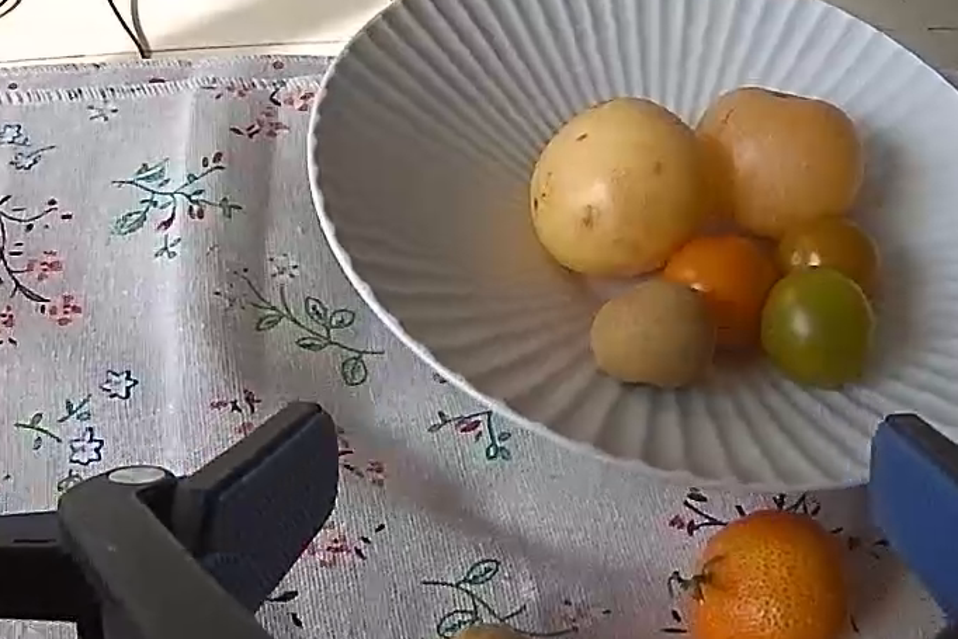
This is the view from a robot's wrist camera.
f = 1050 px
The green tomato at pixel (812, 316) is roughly 3 centimetres across.
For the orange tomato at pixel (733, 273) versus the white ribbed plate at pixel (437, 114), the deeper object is the white ribbed plate.
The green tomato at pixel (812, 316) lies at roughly 25 centimetres from the camera.
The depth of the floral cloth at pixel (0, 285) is 24 centimetres.
